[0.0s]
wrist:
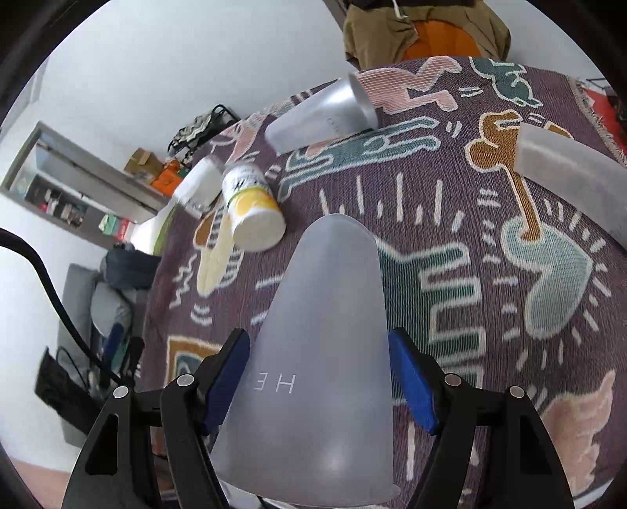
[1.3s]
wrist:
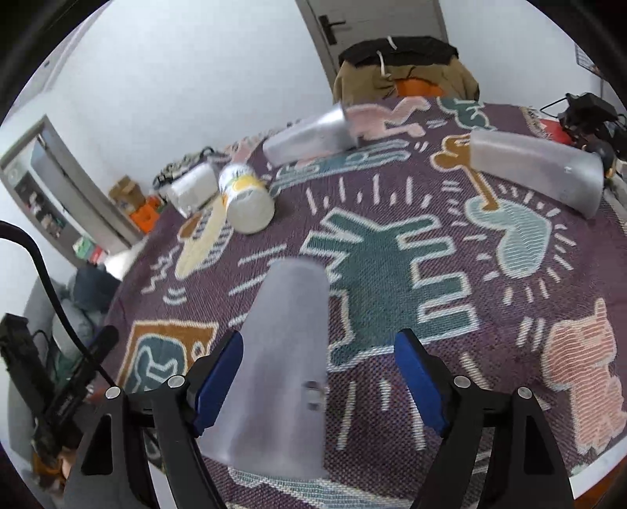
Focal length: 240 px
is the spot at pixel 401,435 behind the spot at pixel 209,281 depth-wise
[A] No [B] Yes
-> A
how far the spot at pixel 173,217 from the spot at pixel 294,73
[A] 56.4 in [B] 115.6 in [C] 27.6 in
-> A
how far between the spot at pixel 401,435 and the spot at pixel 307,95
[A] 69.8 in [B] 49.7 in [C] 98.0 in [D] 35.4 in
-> A
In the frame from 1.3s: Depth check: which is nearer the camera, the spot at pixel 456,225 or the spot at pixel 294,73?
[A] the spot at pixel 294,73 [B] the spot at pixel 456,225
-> B
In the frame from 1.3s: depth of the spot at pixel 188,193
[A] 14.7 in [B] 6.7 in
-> A
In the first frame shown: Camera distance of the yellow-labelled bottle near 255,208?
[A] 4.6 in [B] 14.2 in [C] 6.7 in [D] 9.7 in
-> D
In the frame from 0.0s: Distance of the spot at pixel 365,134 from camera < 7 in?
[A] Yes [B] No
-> B
